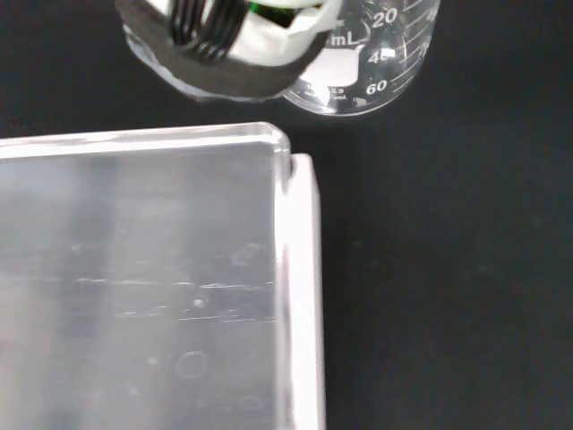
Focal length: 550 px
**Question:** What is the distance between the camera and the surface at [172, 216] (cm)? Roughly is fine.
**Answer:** 27 cm.

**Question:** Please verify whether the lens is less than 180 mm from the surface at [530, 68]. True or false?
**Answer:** False.

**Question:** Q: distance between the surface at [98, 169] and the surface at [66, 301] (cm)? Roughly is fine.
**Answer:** 7 cm.

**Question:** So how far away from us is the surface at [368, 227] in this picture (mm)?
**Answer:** 267 mm.

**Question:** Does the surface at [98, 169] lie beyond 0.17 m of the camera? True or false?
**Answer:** True.

